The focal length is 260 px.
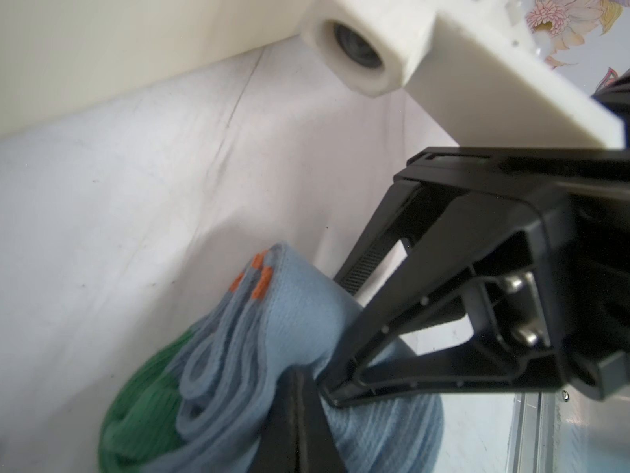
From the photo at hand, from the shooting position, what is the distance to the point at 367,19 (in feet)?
0.200

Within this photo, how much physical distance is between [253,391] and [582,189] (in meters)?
0.097

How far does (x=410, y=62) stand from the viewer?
0.066 metres

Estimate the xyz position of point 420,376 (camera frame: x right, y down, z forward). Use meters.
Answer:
(0.036, 0.045, 0.095)

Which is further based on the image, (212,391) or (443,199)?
(443,199)

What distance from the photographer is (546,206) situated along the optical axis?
7.0 cm

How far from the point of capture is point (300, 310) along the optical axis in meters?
0.085

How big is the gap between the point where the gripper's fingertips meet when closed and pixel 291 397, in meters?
0.019

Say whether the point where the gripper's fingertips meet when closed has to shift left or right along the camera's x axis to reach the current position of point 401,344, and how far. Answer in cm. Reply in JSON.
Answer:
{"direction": "right", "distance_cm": 4.1}

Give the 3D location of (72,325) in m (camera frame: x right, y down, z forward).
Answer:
(-0.073, 0.025, 0.075)

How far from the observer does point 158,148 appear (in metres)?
0.100

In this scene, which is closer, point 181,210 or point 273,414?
point 273,414

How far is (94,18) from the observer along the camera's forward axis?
6.4 centimetres

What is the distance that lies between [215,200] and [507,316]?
0.371ft

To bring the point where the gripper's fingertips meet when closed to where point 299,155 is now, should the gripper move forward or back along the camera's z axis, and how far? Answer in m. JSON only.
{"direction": "forward", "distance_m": 0.052}

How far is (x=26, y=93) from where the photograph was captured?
0.067m

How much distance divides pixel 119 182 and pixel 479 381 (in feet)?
0.464

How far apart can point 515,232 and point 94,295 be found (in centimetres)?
12.2

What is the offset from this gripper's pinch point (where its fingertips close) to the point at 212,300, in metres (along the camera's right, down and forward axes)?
(-0.033, -0.025, 0.007)

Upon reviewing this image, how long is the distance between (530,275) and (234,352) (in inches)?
3.28

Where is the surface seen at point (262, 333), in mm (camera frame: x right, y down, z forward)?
(-15, 26, 75)

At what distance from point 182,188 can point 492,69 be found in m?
0.107

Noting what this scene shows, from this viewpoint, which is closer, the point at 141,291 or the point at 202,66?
the point at 141,291

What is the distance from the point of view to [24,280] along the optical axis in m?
0.070

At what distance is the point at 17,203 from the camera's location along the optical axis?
72 millimetres
